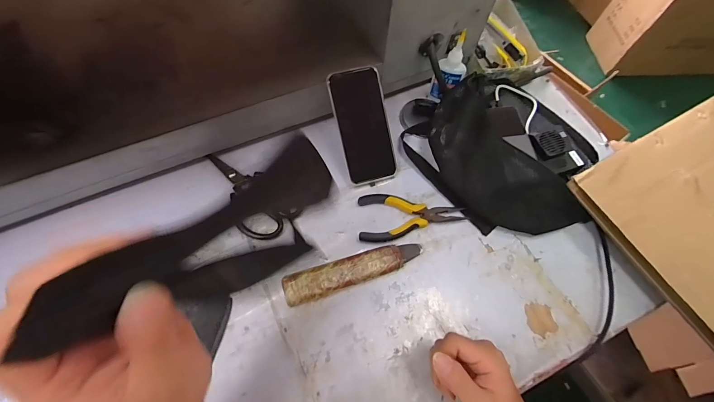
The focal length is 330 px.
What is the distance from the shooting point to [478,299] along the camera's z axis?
0.45 meters

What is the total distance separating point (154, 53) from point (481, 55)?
0.51m

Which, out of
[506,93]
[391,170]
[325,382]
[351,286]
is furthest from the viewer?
[506,93]

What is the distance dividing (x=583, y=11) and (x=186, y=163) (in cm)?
222.7

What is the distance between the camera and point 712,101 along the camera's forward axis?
0.56 metres

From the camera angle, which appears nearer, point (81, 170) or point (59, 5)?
point (81, 170)

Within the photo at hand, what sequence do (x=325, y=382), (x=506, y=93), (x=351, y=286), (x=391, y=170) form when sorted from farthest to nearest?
1. (x=506, y=93)
2. (x=391, y=170)
3. (x=351, y=286)
4. (x=325, y=382)

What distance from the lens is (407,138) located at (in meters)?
0.55

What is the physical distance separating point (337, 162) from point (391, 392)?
12.61 inches

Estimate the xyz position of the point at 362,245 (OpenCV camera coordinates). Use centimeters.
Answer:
(0.8, 6.1, 46.4)

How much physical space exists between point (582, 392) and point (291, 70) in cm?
125.5

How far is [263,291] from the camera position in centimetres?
43.9

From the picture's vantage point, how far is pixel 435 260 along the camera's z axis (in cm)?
46.7

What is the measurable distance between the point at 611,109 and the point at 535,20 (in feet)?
2.55

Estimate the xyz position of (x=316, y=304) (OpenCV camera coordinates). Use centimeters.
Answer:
(-5.3, 13.4, 43.2)

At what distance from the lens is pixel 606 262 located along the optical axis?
1.527 feet

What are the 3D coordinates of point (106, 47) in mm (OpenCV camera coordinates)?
(-350, -214, 465)

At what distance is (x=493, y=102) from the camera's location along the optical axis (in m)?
0.55

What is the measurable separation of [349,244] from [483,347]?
20.5 cm

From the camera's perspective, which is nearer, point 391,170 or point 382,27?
point 382,27

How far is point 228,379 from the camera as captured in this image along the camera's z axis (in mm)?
394

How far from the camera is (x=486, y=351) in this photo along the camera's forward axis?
0.34 m

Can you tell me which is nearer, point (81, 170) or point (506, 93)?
point (81, 170)
